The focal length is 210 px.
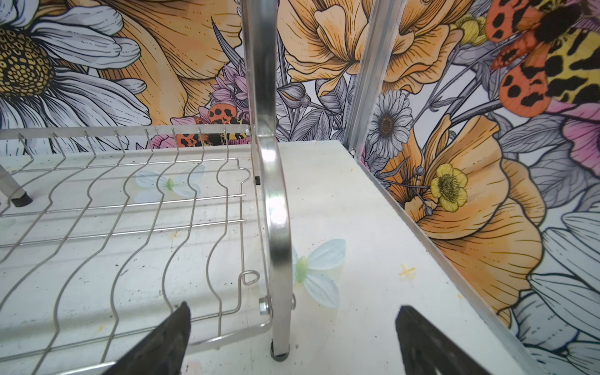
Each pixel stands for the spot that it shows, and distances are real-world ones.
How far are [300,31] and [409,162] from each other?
28.8 cm

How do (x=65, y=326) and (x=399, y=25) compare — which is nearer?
(x=65, y=326)

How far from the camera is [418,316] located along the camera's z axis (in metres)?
0.081

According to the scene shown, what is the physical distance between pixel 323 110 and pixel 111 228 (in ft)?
1.366

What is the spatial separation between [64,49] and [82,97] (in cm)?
6.1

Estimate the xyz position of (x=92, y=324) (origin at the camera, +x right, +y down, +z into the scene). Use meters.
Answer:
(-0.177, 0.103, 0.184)

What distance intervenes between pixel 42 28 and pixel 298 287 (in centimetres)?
46.3

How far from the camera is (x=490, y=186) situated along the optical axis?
0.257 meters

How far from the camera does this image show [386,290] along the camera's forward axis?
22.5cm

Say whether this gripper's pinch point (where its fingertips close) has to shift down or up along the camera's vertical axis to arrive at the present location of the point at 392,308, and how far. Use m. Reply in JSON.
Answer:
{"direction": "down", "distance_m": 0.053}

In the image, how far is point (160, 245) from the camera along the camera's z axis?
246 mm

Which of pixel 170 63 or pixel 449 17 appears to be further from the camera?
pixel 170 63

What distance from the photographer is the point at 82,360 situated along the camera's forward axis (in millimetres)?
165

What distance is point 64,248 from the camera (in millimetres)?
235

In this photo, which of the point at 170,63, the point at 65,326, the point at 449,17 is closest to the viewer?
the point at 65,326

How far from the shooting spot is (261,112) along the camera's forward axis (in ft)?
0.393

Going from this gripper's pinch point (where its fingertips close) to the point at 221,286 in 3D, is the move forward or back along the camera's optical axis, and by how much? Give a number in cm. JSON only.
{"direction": "forward", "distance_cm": 12.1}

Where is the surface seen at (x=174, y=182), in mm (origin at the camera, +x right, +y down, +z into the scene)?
(-190, -24, 333)

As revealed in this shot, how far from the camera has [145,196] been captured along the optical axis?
305mm

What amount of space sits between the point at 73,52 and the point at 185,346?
43.5 cm

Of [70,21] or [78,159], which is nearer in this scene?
[70,21]

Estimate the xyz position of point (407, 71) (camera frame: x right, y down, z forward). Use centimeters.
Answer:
(19.3, -20.1, 35.5)

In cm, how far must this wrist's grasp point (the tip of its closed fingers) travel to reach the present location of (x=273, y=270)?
2.1

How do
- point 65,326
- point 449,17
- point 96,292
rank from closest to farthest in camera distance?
point 65,326, point 96,292, point 449,17

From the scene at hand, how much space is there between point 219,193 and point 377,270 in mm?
238

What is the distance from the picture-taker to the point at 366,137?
0.485 metres

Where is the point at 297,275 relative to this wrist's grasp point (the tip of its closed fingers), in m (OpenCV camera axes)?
(0.004, 0.028, 0.136)
